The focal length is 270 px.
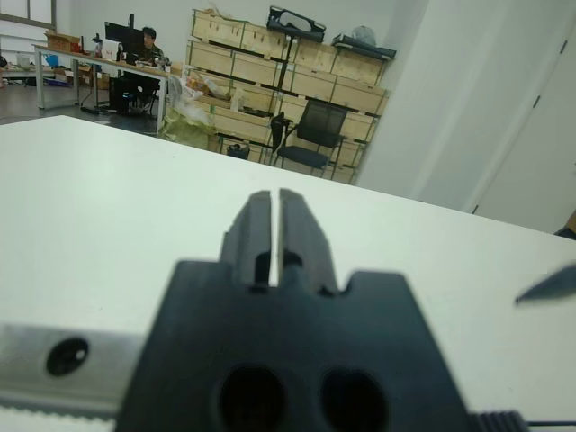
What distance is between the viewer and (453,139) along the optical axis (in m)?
2.335

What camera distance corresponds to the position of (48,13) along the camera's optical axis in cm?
330.9

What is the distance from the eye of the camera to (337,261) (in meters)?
0.326

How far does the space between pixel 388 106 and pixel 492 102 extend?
82.1cm

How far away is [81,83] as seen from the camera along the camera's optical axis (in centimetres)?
334.2

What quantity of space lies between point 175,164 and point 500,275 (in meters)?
0.538

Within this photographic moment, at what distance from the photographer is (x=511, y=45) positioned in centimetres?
199.8

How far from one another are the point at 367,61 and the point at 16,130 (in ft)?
9.044

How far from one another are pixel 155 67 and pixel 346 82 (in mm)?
2036

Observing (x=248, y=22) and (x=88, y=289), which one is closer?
(x=88, y=289)

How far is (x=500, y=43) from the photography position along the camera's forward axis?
79.14 inches

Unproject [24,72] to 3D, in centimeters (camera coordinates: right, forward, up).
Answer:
(-294.6, 305.8, 172.5)

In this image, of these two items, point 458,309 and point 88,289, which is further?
point 458,309

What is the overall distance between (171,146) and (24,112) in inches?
121.80

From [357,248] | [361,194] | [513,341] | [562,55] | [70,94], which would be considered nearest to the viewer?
[513,341]

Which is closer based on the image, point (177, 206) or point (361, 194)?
point (177, 206)

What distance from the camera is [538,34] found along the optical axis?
1.932 meters

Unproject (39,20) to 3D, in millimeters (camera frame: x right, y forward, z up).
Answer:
(-2986, 3249, 2526)

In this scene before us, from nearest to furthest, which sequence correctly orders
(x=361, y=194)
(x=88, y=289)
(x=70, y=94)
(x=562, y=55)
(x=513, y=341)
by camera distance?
(x=88, y=289) → (x=513, y=341) → (x=361, y=194) → (x=562, y=55) → (x=70, y=94)

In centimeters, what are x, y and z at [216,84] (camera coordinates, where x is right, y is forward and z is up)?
(-54.3, 257.7, 129.4)

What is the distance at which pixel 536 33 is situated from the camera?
1934mm

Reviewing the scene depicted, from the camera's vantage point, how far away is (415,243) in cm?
41.2

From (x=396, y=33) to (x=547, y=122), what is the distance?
1446 millimetres
